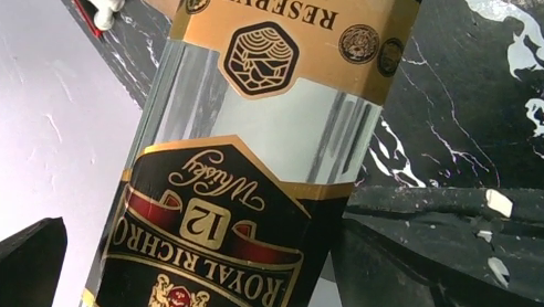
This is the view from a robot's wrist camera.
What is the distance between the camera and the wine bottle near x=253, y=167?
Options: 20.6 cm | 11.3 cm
11.3 cm

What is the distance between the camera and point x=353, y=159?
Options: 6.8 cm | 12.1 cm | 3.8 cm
12.1 cm

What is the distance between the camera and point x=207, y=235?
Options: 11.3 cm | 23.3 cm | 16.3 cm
11.3 cm

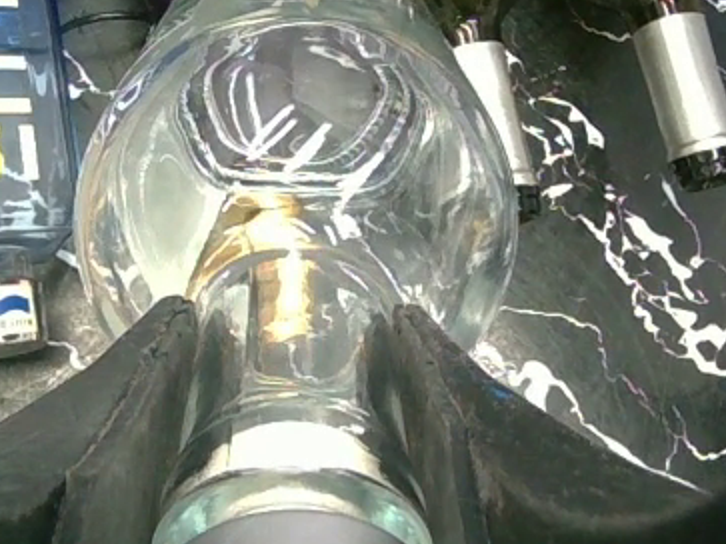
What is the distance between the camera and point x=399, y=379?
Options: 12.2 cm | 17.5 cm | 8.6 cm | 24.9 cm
12.2 cm

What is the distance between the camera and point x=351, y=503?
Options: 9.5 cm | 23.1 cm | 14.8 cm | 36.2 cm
9.5 cm

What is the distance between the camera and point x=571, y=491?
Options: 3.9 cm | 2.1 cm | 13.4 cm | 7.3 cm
7.3 cm

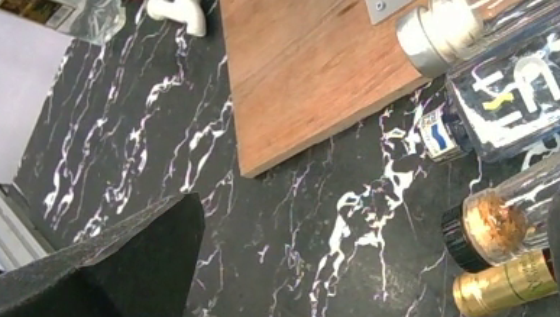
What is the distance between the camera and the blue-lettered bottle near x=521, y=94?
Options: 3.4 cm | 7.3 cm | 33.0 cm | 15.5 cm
33.0 cm

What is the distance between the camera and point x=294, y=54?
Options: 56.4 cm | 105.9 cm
56.4 cm

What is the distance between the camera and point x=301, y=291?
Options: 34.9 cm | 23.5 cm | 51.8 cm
51.8 cm

